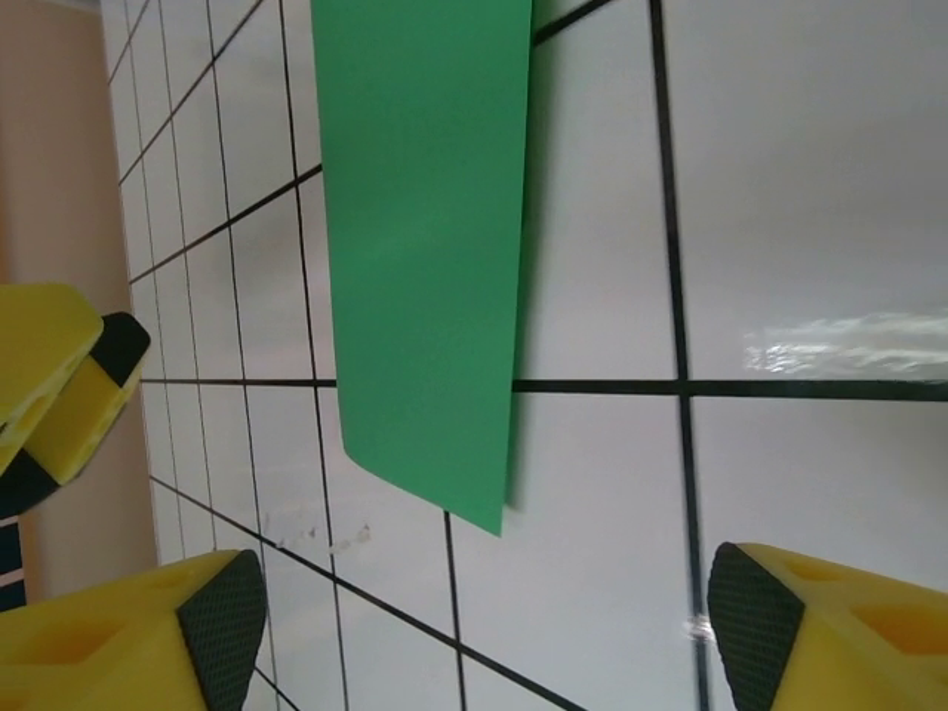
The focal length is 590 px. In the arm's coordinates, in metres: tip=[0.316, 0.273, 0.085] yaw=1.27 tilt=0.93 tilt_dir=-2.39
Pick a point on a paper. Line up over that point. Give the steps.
Paper: pixel (431, 251)
Going straight down, the gripper lands at: (714, 491)
Offset right in the picture ≈ -0.097 m
Offset up in the picture ≈ 0.068 m
Picture right, in the arm's axes = (cos(yaw), sin(yaw)) = (cos(1.27), sin(1.27)) = (0.296, 0.955)
Picture up, in the arm's axes = (-sin(yaw), cos(yaw)) = (-0.955, 0.296)
Move = offset right × picture right + offset up × picture up = -0.097 × (0.296, 0.955) + 0.068 × (-0.955, 0.296) = (-0.094, -0.073) m
New position = tip + move = (0.316, 0.273) + (-0.094, -0.073) = (0.222, 0.200) m
Distance to move = √((-0.094)² + (-0.073)²) = 0.119 m
Lined up before the move (within 0.02 m)? 0.119 ≥ 0.02, so no
